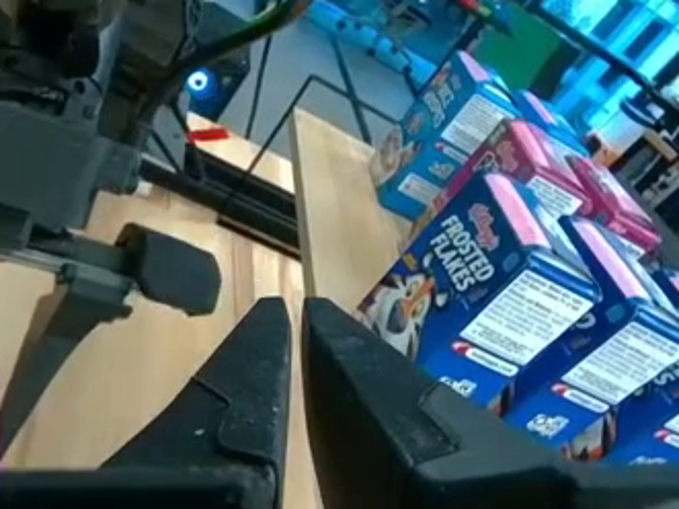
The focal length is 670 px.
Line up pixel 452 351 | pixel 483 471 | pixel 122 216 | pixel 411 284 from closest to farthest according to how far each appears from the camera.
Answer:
pixel 483 471 → pixel 452 351 → pixel 411 284 → pixel 122 216

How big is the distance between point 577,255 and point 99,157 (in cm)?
20.5

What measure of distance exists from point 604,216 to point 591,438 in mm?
135

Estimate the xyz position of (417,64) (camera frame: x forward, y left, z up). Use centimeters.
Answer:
(443.7, -50.1, 125.9)

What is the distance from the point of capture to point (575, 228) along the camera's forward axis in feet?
1.13

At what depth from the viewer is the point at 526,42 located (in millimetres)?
4708

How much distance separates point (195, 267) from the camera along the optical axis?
10.91 inches

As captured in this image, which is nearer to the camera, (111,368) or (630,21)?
(111,368)

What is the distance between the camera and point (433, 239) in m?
0.34

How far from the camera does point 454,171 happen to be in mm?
524

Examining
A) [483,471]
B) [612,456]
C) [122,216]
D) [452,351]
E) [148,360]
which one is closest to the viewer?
[483,471]

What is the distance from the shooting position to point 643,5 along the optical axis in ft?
15.31

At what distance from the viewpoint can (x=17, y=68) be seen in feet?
0.76

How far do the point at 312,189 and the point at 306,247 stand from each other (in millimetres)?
75

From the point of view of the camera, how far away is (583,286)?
28.8 centimetres

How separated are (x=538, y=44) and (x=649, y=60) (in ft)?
2.60

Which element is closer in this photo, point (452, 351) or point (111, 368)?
point (452, 351)

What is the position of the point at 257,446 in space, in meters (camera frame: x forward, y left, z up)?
(0.062, 0.008, -0.018)

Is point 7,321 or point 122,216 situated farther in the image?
point 122,216

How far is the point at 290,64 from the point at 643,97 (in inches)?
100.55

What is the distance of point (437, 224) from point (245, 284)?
0.32 meters

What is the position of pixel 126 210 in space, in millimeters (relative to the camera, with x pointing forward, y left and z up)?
(589, 196, 41)

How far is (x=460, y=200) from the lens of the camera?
334 millimetres
